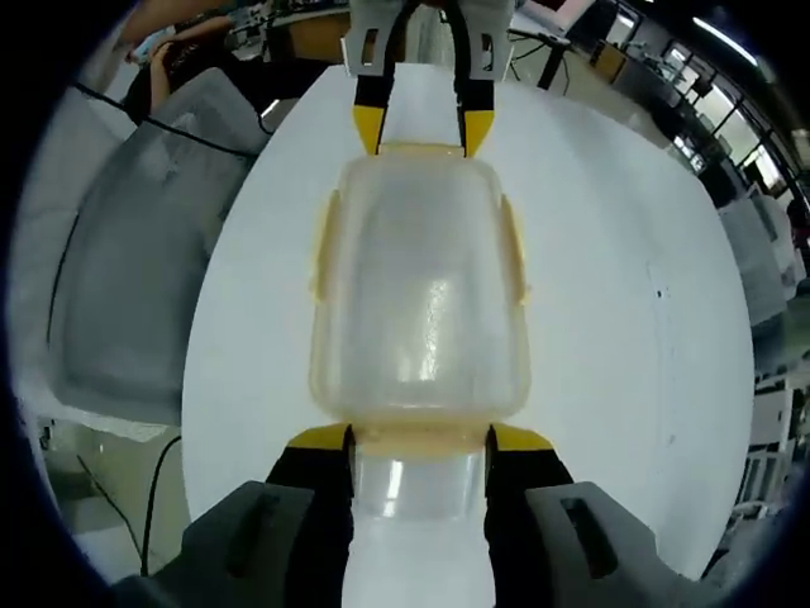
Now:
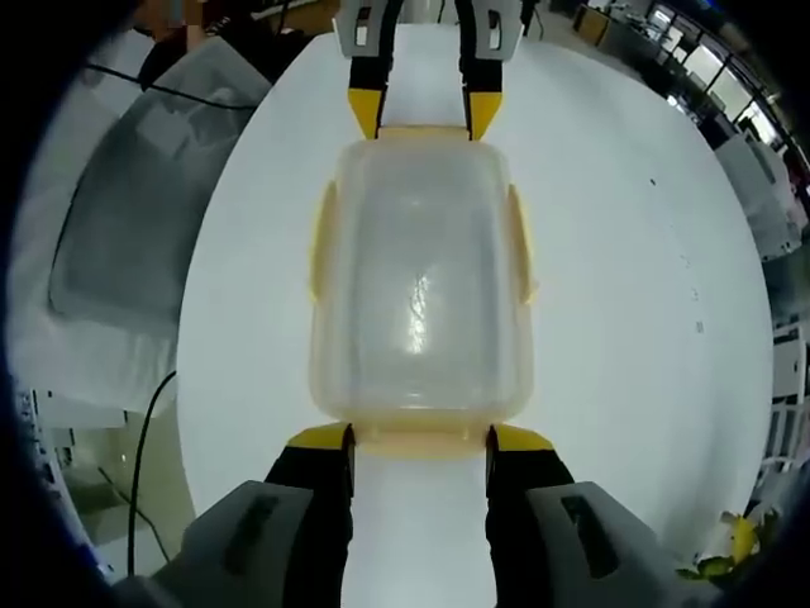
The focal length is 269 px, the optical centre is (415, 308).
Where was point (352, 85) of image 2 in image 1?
moved
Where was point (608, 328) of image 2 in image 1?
[578, 463]
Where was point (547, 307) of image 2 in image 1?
hidden
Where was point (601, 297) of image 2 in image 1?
[579, 436]
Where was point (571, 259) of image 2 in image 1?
[558, 404]
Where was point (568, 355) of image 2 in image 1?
hidden
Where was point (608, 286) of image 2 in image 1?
[587, 426]
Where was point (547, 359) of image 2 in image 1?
hidden
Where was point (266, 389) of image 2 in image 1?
hidden
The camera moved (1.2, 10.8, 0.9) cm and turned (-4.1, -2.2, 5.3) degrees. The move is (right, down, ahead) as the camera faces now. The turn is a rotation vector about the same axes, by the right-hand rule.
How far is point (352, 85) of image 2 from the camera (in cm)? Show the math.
Same point in image 1: it moved, so can't triangulate
Depth by eye ≈ 11.8 cm
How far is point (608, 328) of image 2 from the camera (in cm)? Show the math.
Same point in image 1: (578, 463)
Lens distortion: too large to triangulate
Depth by eye ≈ 19.7 cm
